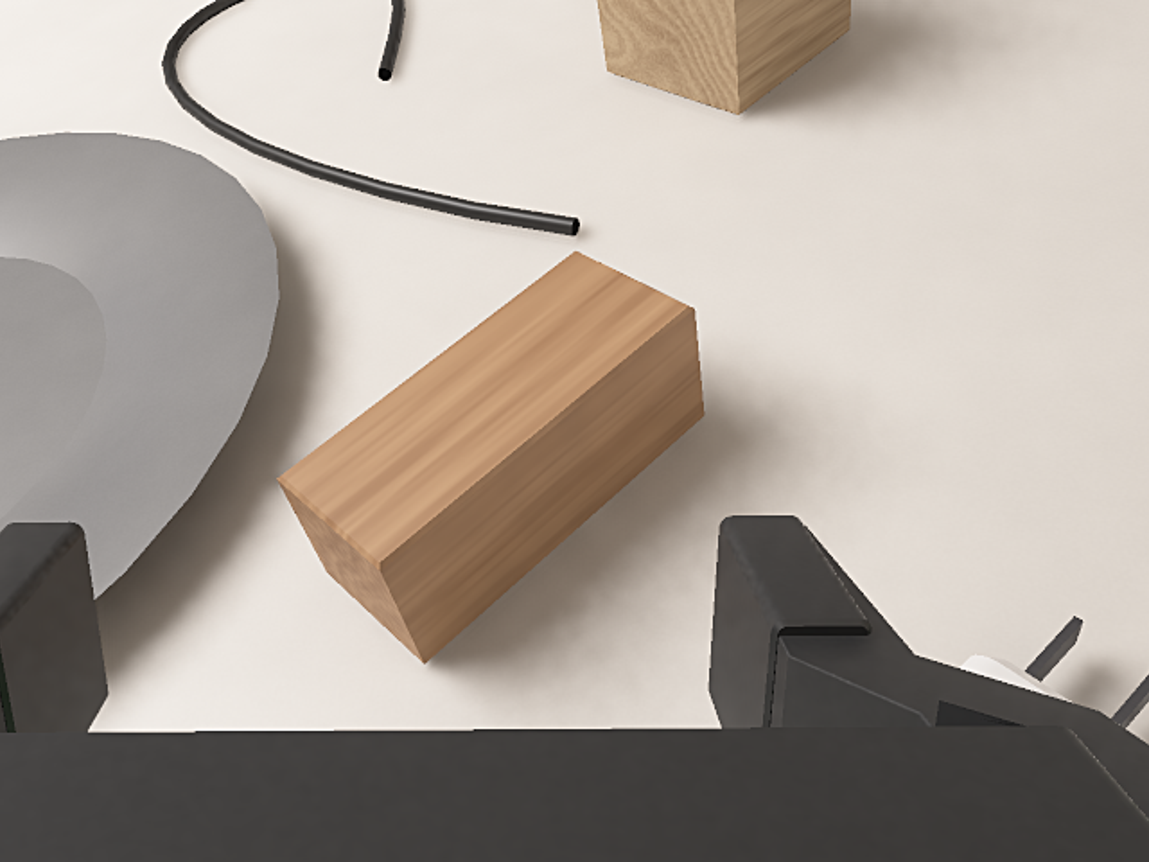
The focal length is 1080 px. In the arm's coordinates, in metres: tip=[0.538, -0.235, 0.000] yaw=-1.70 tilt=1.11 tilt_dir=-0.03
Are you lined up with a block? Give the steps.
Block: at (499, 449)
Where the gripper would land, going straight down: (514, 846)
Offset right in the picture ~ 0.005 m
Offset up in the picture ~ 0.058 m
Picture right, in the arm's axes = (cos(yaw), sin(yaw)) = (cos(-1.70), sin(-1.70)) = (-0.129, -0.992)
Picture up, in the arm's axes = (-sin(yaw), cos(yaw)) = (0.992, -0.129)
Move = offset right * picture right + offset up * picture up = 0.005 * (-0.129, -0.992) + 0.058 * (0.992, -0.129) = (0.057, -0.012) m
Target = tip + move = (0.538, -0.235) + (0.057, -0.012) = (0.595, -0.247) m
Distance to move = sqrt(0.057**2 + (-0.012)**2) = 0.058 m
Lined up (within 0.02 m)? 0.058 >= 0.02, so no
